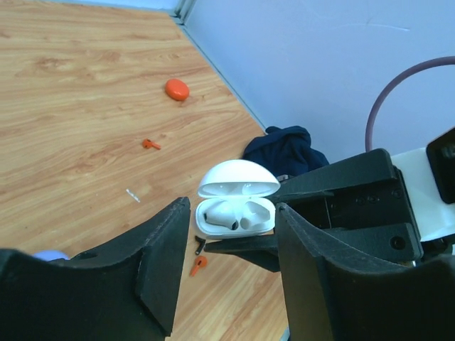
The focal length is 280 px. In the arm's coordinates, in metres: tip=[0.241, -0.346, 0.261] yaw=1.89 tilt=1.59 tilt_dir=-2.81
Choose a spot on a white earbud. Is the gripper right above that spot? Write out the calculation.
White earbud: at (220, 214)
Spot straight below the gripper: (230, 207)
Gap right in the image: about -0.003 m
Gap up in the image: about -0.004 m
Image right, in the arm's axes = (cos(yaw), sin(yaw)) = (cos(1.89), sin(1.89)) = (-0.314, 0.949)
Image up, in the arm's axes = (-sin(yaw), cos(yaw)) = (-0.949, -0.314)
Move = gap right * image right + gap up * image up = -0.003 * (-0.314, 0.949) + (-0.004) * (-0.949, -0.314) = (0.005, -0.002) m
Goal = tip + move = (0.241, -0.346) + (0.005, -0.002) = (0.246, -0.348) m
Distance to move = sqrt(0.005^2 + (-0.002)^2) = 0.005 m
Lined up (within 0.02 m)? 0.005 < 0.02, so yes
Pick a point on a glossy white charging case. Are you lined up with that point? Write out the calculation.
Glossy white charging case: at (239, 182)
Spot straight below the gripper: (230, 207)
Gap right in the image: about -0.002 m
Gap up in the image: about 0.007 m
Image right, in the arm's axes = (cos(yaw), sin(yaw)) = (cos(1.89), sin(1.89)) = (-0.314, 0.949)
Image up, in the arm's axes = (-sin(yaw), cos(yaw)) = (-0.949, -0.314)
Move = gap right * image right + gap up * image up = -0.002 * (-0.314, 0.949) + 0.007 * (-0.949, -0.314) = (-0.006, -0.004) m
Goal = tip + move = (0.241, -0.346) + (-0.006, -0.004) = (0.235, -0.350) m
Distance to move = sqrt((-0.006)^2 + (-0.004)^2) = 0.007 m
Lined up (within 0.02 m)? 0.007 < 0.02, so yes
